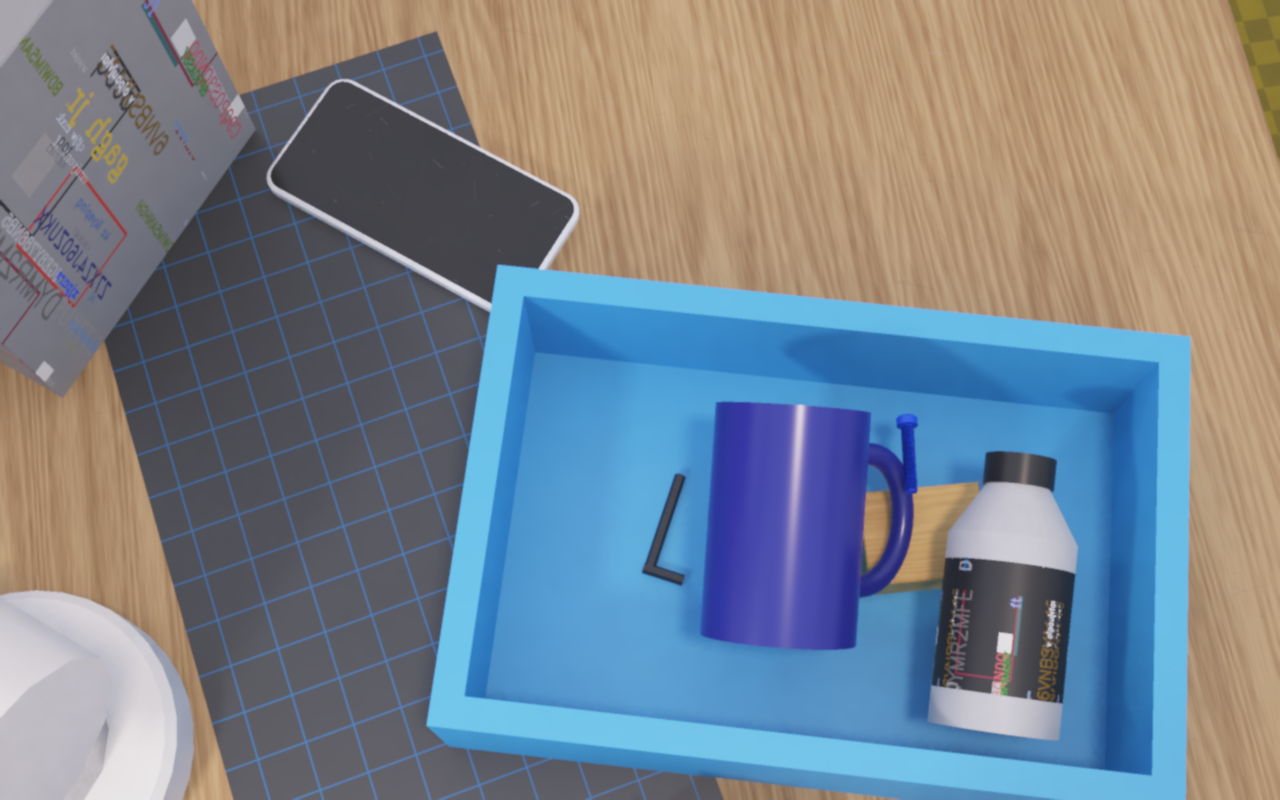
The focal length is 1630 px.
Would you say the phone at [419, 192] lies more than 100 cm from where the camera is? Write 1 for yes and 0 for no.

0

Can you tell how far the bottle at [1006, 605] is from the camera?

Approx. 66.0 cm

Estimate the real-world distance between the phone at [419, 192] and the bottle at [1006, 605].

Approx. 34.4 cm

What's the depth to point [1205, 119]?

Approx. 81.4 cm

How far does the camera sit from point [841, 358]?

Approx. 73.4 cm

